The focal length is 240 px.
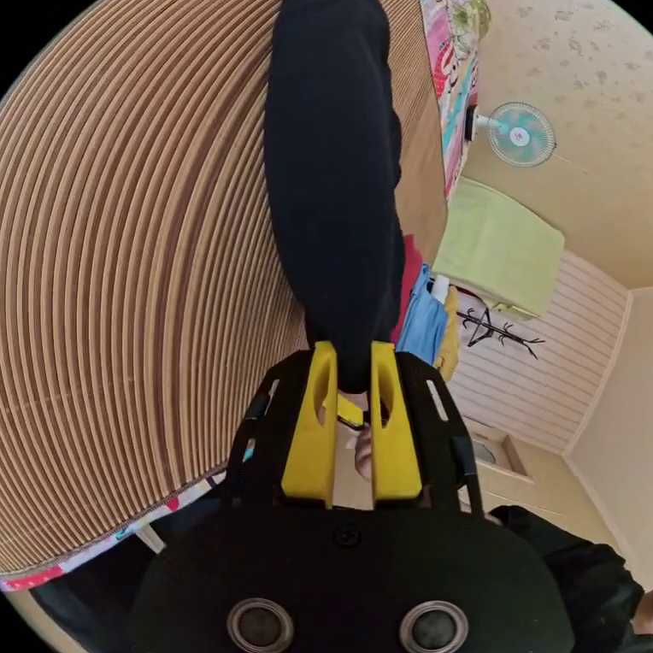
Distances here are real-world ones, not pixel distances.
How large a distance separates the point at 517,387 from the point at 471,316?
0.943 meters

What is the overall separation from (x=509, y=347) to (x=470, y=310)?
57.6cm

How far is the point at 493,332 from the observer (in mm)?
2048

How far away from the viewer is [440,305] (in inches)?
27.44

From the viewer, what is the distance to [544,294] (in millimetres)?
1623

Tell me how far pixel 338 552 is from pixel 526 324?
106.72 inches

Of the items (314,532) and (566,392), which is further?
(566,392)

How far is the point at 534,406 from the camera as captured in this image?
1880 millimetres

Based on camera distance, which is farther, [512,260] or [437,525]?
[512,260]

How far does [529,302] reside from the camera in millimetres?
1684

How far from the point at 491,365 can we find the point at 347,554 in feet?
8.785

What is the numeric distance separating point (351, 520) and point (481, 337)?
8.532 ft

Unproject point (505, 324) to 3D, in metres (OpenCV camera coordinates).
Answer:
(1.777, -0.056, 1.984)

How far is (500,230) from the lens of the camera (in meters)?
1.689

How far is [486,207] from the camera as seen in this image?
169.9 centimetres

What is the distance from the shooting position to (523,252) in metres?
1.644

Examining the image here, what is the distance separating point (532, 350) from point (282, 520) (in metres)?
2.785

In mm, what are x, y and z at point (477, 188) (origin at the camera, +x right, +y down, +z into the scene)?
(1297, -1281, 1698)

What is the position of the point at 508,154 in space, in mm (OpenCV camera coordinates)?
(934, -976, 876)

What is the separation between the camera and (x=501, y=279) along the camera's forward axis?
175.2 centimetres

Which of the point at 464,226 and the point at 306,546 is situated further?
the point at 464,226
